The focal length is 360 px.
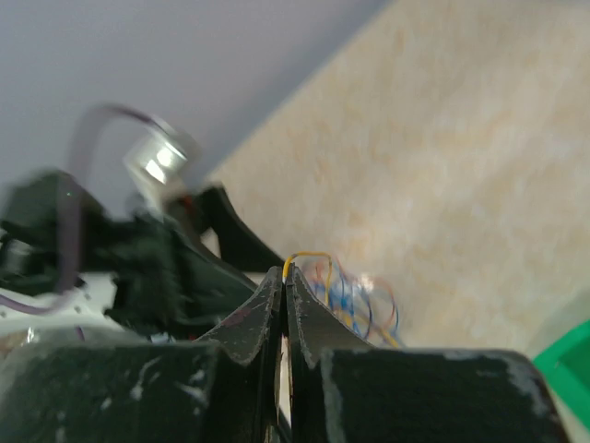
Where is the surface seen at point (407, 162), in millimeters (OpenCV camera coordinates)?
(169, -93, 543)

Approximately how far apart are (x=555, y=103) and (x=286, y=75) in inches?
19.30

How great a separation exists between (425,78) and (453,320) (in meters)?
0.40

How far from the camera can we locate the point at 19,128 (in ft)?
1.89

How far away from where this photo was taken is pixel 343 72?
703 millimetres

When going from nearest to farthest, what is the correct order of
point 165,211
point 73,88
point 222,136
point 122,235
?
1. point 165,211
2. point 122,235
3. point 73,88
4. point 222,136

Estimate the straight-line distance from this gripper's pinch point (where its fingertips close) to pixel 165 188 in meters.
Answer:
0.20

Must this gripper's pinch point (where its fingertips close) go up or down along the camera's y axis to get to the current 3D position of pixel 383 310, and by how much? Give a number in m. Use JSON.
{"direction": "down", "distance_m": 0.090}

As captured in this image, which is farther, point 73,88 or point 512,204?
point 73,88

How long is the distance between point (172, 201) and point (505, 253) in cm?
37.6

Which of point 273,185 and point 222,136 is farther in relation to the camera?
point 222,136

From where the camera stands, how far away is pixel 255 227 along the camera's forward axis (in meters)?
0.63

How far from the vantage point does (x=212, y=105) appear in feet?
2.37

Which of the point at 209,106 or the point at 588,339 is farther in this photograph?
the point at 209,106

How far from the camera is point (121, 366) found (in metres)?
0.03

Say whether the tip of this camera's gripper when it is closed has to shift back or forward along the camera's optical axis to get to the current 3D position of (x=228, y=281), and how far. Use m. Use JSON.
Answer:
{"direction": "forward", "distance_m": 0.150}

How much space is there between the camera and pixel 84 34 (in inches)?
21.50

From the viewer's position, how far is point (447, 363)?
3.3 centimetres

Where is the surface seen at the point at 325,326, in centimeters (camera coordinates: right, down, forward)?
(0.7, 2.4, 8.6)

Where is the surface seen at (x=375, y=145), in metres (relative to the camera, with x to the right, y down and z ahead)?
(0.131, -0.129, 0.587)

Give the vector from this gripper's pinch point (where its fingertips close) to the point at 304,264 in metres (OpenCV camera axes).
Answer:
(0.018, 0.040, 0.399)

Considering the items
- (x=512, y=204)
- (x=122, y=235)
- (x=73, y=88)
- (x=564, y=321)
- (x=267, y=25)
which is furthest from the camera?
(x=267, y=25)

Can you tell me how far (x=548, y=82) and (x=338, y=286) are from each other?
0.41 m

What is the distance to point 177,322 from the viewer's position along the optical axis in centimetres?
31.2

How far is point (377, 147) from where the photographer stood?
58.3 cm

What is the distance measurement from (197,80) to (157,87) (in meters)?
0.08

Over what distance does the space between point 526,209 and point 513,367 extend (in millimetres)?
481
